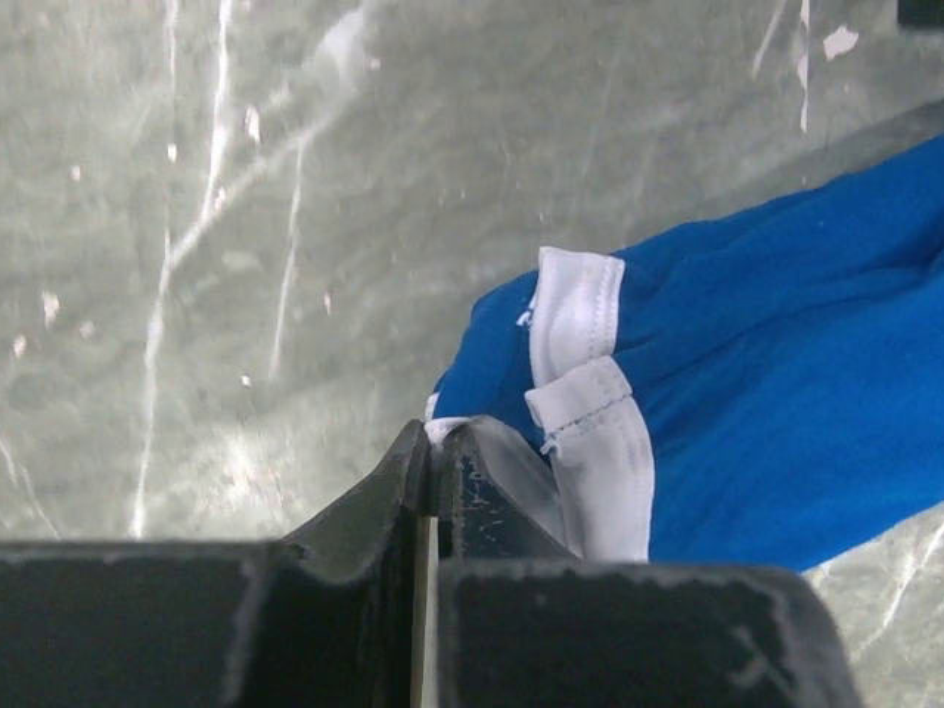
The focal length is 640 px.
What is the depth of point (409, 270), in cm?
16.1
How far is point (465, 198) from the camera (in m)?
0.16
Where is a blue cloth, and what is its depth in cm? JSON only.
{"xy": [853, 354], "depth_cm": 15.7}
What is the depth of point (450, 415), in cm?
14.0
